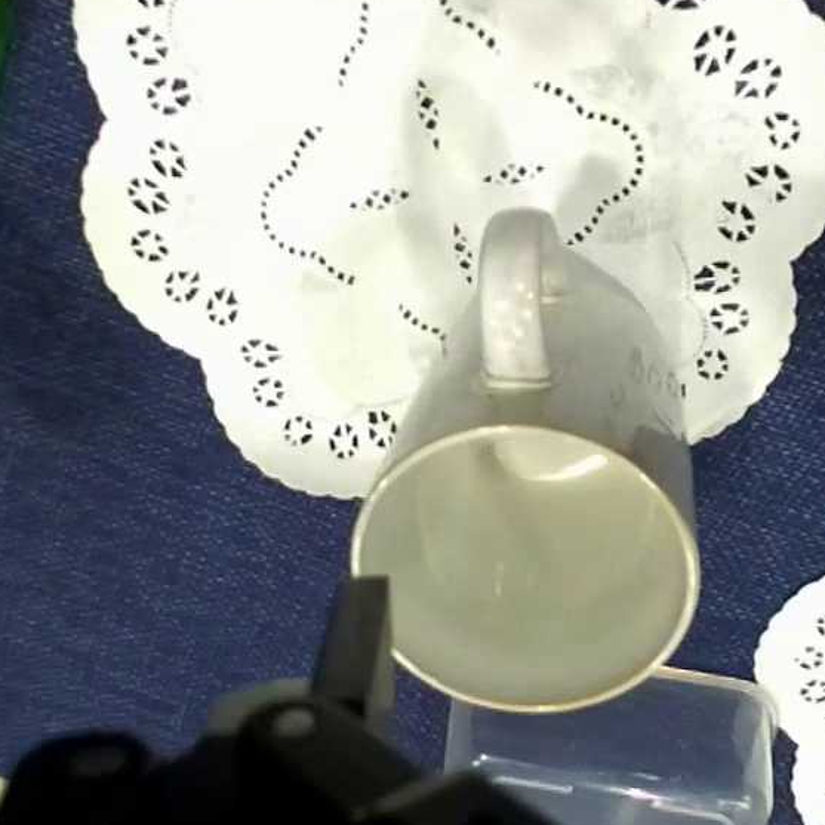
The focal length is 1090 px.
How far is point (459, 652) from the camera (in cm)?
28.5
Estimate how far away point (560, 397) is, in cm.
26.1
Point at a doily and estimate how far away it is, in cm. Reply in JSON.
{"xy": [359, 99], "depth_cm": 33.7}
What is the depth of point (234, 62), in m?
0.336
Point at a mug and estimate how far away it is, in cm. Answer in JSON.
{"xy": [569, 591], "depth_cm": 29.6}
